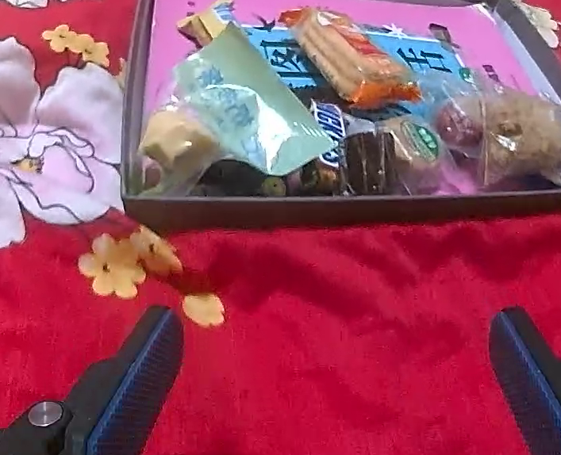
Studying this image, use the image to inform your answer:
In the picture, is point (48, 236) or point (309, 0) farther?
point (309, 0)

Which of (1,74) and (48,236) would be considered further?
(1,74)

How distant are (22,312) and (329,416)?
129mm

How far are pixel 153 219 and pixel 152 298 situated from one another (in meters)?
0.032

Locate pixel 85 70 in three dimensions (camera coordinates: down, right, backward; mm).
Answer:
(-83, -109, -243)

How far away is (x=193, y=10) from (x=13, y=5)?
125mm

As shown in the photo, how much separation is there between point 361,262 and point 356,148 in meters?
0.051

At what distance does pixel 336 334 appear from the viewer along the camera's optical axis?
207 millimetres

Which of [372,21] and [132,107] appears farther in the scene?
[372,21]

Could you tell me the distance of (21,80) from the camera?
0.792 feet

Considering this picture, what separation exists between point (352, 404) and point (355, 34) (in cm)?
21.4

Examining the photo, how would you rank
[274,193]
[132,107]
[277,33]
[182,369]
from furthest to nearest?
[277,33] → [132,107] → [274,193] → [182,369]

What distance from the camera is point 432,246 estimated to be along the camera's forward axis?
0.752 feet

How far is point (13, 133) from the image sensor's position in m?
0.249

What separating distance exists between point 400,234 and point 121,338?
0.132 metres

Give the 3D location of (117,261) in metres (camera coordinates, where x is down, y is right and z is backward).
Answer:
(0.015, -0.068, -0.196)

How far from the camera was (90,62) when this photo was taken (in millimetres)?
244

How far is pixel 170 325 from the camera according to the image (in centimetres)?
11.4

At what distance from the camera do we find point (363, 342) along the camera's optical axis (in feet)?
0.677

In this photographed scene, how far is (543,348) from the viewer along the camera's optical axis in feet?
0.295

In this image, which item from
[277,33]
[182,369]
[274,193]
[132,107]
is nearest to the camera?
[182,369]

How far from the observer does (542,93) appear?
32.7 cm

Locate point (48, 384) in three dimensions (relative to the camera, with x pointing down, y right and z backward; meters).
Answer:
(0.061, -0.089, -0.165)
